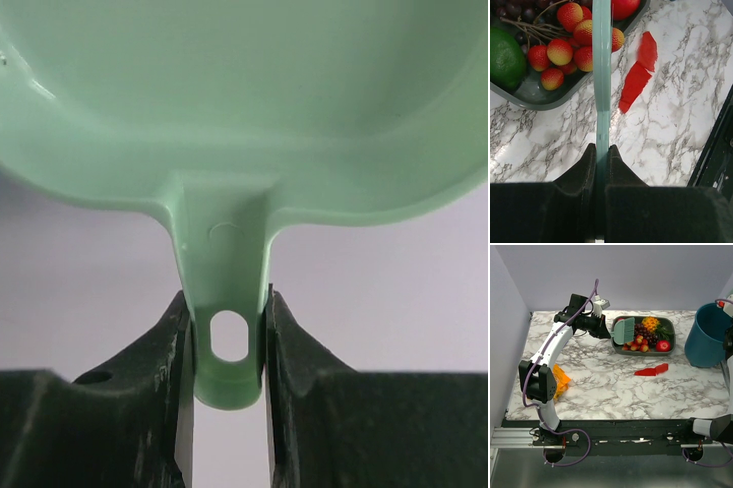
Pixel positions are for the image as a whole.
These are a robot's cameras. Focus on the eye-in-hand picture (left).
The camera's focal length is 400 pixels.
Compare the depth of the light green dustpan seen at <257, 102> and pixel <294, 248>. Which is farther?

pixel <294, 248>

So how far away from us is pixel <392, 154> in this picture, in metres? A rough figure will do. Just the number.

0.11

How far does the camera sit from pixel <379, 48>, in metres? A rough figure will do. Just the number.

0.10

